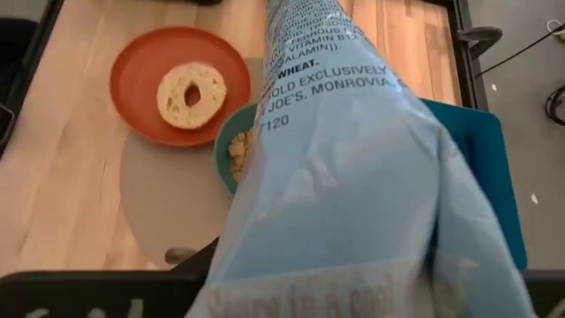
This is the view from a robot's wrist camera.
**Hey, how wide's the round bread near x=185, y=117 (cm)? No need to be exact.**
11 cm wide.

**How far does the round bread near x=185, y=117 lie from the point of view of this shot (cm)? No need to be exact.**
I'd estimate 41 cm.

